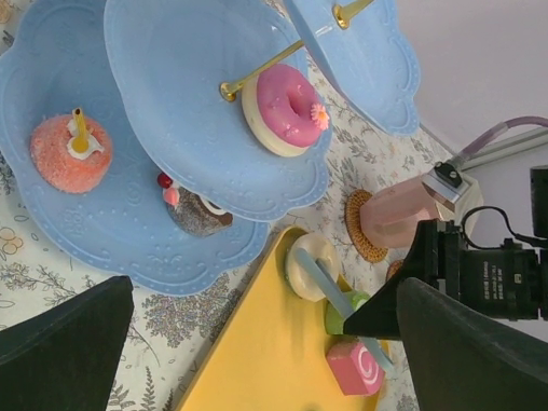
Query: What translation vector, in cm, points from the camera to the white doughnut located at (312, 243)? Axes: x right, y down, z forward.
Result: (4.2, 1.7, 48.4)
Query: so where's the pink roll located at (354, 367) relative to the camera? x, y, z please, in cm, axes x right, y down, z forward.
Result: (8.5, 14.4, 47.7)
